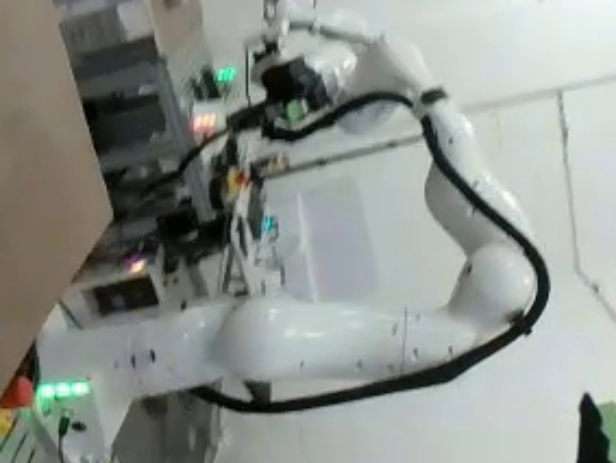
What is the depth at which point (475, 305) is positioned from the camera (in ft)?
3.41

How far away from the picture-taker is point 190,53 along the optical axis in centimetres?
272.0

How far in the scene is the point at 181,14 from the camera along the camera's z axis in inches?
104.04

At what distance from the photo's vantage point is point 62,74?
1059 mm

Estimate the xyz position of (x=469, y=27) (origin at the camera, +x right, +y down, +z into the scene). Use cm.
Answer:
(83.2, -105.9, 393.9)

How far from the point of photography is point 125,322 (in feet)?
3.60

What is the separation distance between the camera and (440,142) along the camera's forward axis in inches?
42.61

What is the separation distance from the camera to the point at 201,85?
2.76m

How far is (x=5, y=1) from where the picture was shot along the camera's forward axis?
0.89 metres

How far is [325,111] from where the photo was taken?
1172 millimetres
